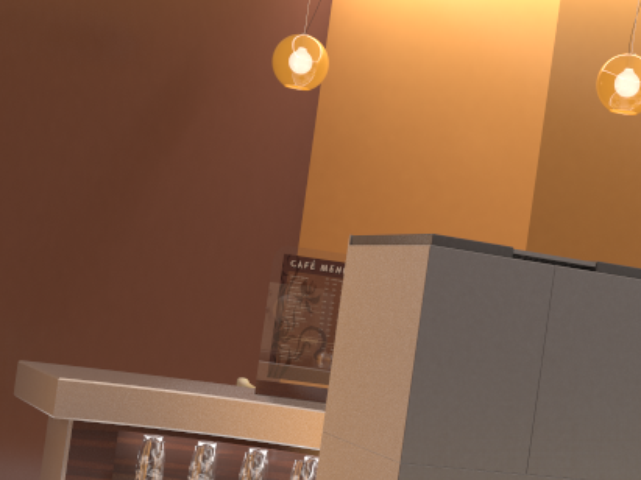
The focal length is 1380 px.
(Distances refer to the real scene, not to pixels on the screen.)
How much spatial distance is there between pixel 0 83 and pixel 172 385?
103 inches

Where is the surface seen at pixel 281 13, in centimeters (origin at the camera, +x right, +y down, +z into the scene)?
(-22, -134, 840)

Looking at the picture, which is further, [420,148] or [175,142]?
[420,148]

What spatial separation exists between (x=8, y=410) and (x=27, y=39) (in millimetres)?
1614

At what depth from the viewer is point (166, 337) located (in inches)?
299

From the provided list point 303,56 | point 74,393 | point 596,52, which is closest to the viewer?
point 74,393

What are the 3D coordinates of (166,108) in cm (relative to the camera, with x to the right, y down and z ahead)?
(-78, -67, 737)

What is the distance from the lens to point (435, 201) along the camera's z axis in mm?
8459

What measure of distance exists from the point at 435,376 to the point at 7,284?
5.06 meters

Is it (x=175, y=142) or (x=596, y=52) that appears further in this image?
(x=596, y=52)

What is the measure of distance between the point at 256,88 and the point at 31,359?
8.07 ft

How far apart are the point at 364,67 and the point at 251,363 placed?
1.98m

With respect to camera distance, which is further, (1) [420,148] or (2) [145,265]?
(1) [420,148]

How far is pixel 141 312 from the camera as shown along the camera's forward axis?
7.35 metres

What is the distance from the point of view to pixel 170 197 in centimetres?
750

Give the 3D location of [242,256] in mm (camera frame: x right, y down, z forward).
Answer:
(-451, 100, 8268)

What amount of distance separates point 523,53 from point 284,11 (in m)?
1.44

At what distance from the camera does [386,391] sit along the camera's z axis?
137 centimetres

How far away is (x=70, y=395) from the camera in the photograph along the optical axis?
348 centimetres

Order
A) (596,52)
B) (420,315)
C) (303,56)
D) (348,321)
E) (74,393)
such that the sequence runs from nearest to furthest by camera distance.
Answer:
(420,315) < (348,321) < (74,393) < (303,56) < (596,52)

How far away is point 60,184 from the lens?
21.4 feet

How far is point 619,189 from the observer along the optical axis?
7.93m

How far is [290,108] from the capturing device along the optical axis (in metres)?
8.61
